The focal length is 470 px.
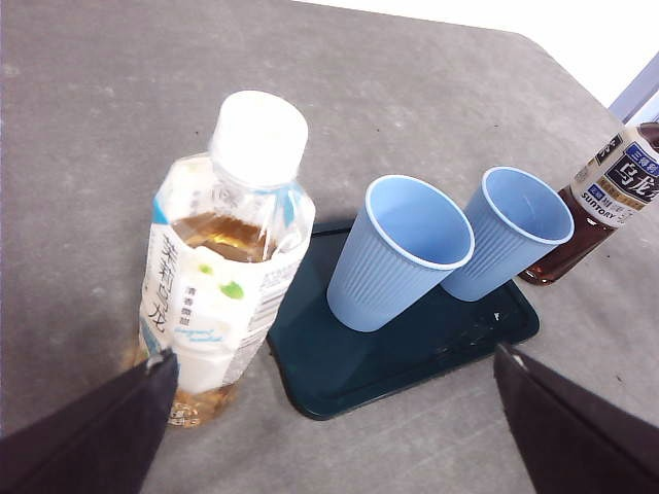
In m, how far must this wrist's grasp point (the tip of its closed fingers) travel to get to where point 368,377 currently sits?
0.241

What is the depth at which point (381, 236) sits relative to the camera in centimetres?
29.9

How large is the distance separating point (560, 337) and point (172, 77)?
18.98 inches

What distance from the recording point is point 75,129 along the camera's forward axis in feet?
1.352

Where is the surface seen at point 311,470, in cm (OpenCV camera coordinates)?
(-1.7, 14.3, 30.1)

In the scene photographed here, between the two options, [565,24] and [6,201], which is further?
[565,24]

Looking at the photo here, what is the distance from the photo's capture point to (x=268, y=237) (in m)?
0.178

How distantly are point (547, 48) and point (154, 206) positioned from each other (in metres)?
1.176

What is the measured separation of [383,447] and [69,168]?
32.8cm

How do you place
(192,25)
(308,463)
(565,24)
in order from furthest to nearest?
(565,24), (192,25), (308,463)

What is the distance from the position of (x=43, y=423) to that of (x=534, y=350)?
17.02 inches

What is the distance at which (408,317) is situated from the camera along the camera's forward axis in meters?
0.404

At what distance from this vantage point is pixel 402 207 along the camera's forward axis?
1.186ft

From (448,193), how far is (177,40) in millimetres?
364

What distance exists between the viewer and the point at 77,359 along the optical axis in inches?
11.58

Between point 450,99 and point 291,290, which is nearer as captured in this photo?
point 291,290

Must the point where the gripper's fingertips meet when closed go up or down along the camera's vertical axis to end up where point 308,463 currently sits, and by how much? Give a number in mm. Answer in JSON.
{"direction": "down", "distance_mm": 110}

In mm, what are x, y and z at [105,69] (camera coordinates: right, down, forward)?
(-234, -180, 474)

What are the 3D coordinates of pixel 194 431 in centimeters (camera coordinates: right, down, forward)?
(-8.9, 11.4, 29.1)

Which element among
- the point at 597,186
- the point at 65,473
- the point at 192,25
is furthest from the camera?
the point at 192,25

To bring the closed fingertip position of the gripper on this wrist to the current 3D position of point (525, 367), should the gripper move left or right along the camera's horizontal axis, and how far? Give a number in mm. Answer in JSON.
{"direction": "right", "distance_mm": 41}

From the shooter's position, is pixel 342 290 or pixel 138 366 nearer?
pixel 138 366

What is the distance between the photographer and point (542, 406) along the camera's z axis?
97 mm

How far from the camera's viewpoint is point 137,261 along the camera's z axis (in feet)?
1.154

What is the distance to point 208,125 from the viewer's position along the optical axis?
47.6cm

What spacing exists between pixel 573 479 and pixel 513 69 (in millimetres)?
914

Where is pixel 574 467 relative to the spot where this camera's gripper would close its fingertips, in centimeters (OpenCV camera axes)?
(4.3, 1.1, -3.6)
